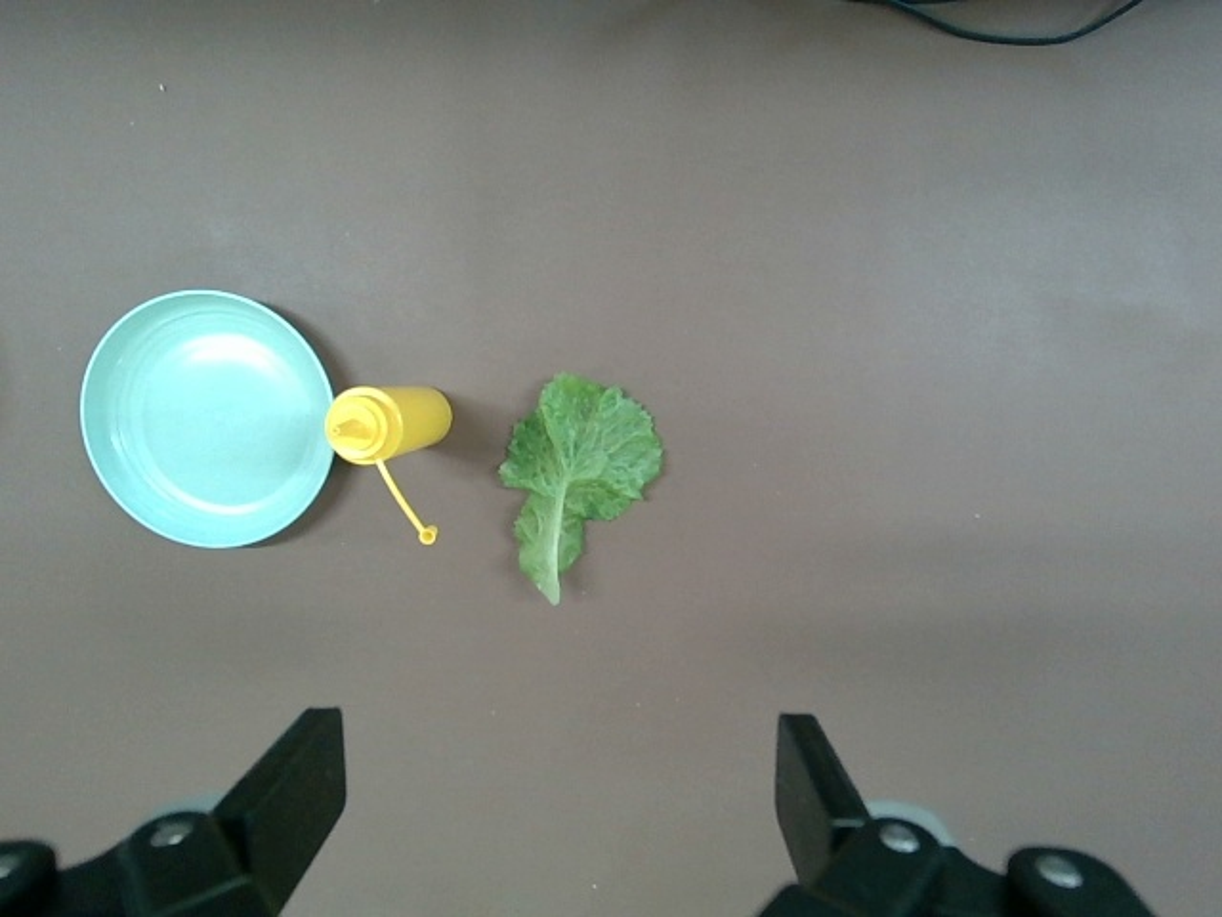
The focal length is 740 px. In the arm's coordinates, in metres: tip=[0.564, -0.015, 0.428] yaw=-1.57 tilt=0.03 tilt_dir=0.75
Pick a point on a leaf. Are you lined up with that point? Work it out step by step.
Leaf: at (583, 457)
Going straight down, the gripper lands at: (608, 488)
Offset right in the image ≈ -0.019 m
Offset up in the image ≈ 0.025 m
Image right, in the arm's axes = (cos(yaw), sin(yaw)) = (cos(-1.57), sin(-1.57)) = (0.001, -1.000)
Image up, in the arm's axes = (-sin(yaw), cos(yaw)) = (1.000, 0.001)
Move = offset right × image right + offset up × image up = -0.019 × (0.001, -1.000) + 0.025 × (1.000, 0.001) = (0.025, 0.019) m
Target = tip + move = (0.564, -0.015) + (0.025, 0.019) = (0.589, 0.004) m
Distance to move = √(0.025² + 0.019²) = 0.031 m
Lined up (within 0.02 m)? 0.031 ≥ 0.02, so no
